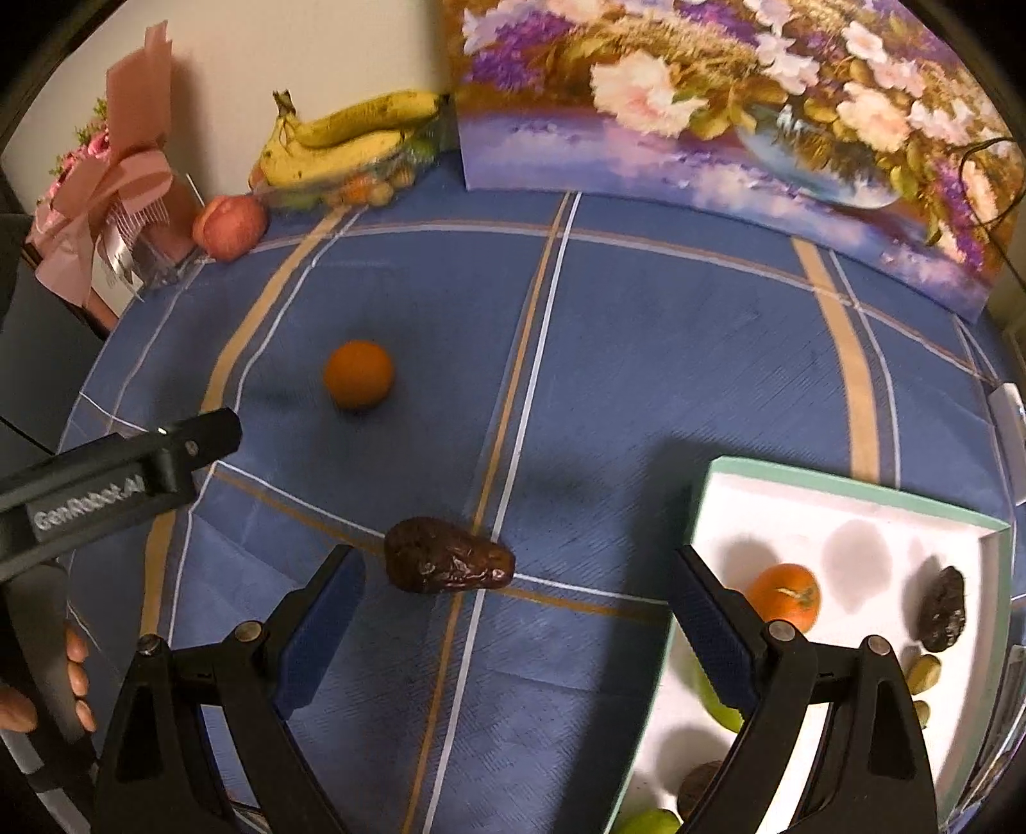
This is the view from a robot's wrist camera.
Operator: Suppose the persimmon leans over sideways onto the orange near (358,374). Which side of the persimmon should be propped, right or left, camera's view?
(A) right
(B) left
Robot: (B) left
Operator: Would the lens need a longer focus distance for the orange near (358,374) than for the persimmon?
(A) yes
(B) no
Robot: (A) yes
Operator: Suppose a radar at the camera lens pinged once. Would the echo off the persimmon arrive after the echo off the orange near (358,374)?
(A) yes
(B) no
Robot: (B) no
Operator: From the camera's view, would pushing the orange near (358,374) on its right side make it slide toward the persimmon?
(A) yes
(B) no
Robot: (B) no
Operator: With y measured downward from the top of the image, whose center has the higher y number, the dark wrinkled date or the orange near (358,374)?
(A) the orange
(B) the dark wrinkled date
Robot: (B) the dark wrinkled date
